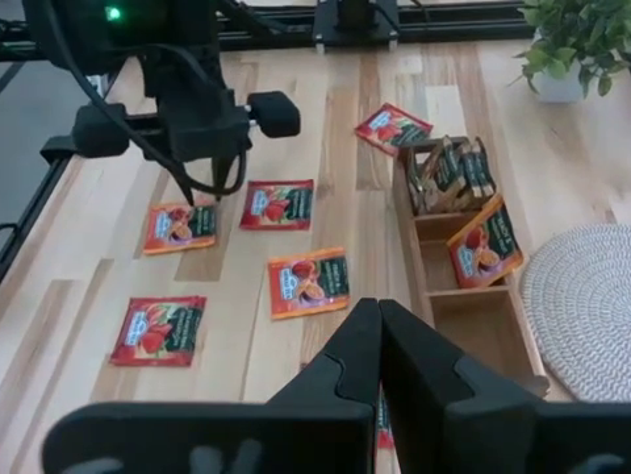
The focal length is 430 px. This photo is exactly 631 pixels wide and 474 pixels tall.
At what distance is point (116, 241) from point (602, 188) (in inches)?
20.43

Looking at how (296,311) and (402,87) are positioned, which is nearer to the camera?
(296,311)

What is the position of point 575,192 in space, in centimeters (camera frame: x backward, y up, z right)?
(-43.5, 4.6, 27.4)

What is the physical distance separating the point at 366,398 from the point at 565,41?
1.685ft

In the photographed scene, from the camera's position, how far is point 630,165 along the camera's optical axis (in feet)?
1.470

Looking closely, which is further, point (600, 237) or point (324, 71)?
point (324, 71)

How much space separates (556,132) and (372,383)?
52.8 cm

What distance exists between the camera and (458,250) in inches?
15.12

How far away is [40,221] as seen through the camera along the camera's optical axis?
493 millimetres

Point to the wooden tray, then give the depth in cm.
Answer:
(473, 296), 33.7 cm

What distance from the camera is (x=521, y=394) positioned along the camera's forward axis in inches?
2.34

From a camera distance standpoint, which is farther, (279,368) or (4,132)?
(4,132)

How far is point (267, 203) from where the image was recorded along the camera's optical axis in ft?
1.531

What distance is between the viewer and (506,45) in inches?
23.68

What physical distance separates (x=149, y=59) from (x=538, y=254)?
14.62 inches

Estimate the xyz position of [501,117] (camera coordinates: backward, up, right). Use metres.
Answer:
(-0.513, 0.146, 0.228)

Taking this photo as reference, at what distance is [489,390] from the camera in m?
0.060

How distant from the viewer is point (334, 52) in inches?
24.89
